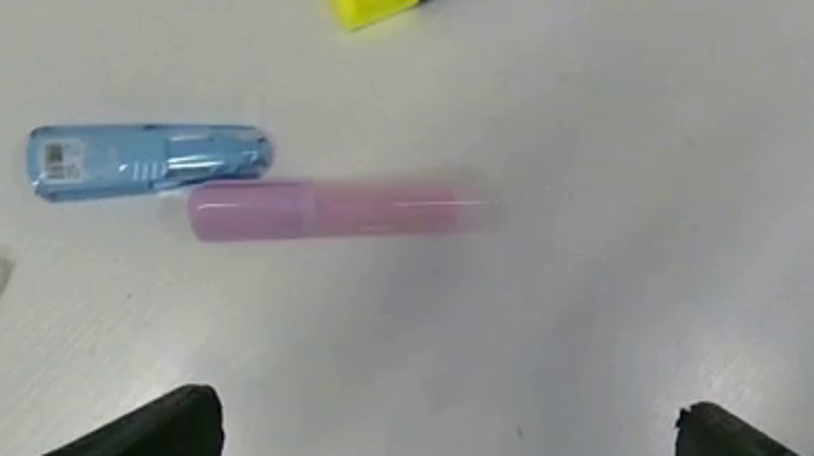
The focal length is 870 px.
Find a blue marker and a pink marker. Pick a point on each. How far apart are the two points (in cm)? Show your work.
Blue marker: pixel (145, 156), depth ≈ 31.6 cm
Pink marker: pixel (336, 211), depth ≈ 32.9 cm
Difference across the image ≈ 7.1 cm
Depth difference = 32.9 − 31.6 = 1.3 cm
Distance = √(difference across the image² + depth difference²) = √(7.1² + 1.3²) = 7.2 cm
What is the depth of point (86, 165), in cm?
31.1
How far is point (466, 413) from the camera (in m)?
0.350
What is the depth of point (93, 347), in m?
0.321
